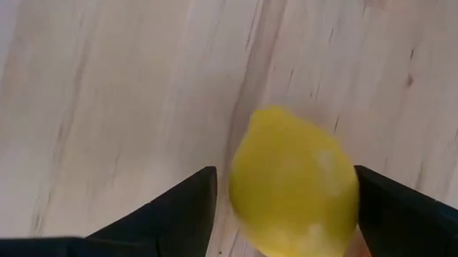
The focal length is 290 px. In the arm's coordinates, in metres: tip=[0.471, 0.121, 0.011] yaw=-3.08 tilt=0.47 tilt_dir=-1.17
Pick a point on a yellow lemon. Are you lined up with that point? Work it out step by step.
Yellow lemon: pixel (294, 190)
Going straight down, the gripper lands at: (286, 178)
Error right in the picture: about 0.004 m
Error up in the picture: about -0.001 m
Picture right, in the arm's axes = (cos(yaw), sin(yaw)) = (cos(-3.08), sin(-3.08)) = (-0.998, -0.062)
Picture up, in the arm's axes = (-sin(yaw), cos(yaw)) = (0.062, -0.998)
Move = error right * picture right + error up * picture up = 0.004 * (-0.998, -0.062) + (-0.001) * (0.062, -0.998) = (-0.004, 0.001) m
Target = tip + move = (0.471, 0.121) + (-0.004, 0.001) = (0.467, 0.122) m
Distance to move = sqrt((-0.004)^2 + 0.001^2) = 0.004 m
Lined up (within 0.02 m)? 0.004 < 0.02, so yes
